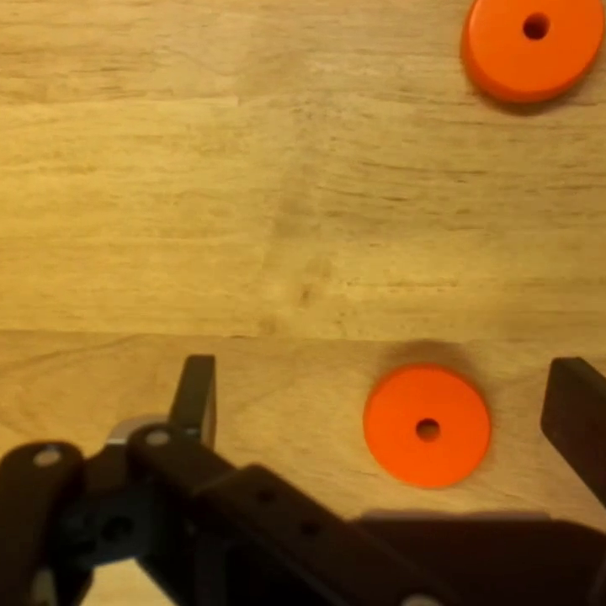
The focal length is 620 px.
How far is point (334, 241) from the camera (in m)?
0.192
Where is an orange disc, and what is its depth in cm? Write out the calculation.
Location: (424, 415)
Opposite edges: (374, 387), (477, 464)
Span in the image = sqrt((477 - 374)**2 + (464 - 387)**2) = 129 px
Actual span ~ 3.7 cm
Depth = focal length * actual span / span in the image = 620 * 3.7 / 129 = 17.8 cm
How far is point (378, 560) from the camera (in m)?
0.076
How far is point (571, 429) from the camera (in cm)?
14.8
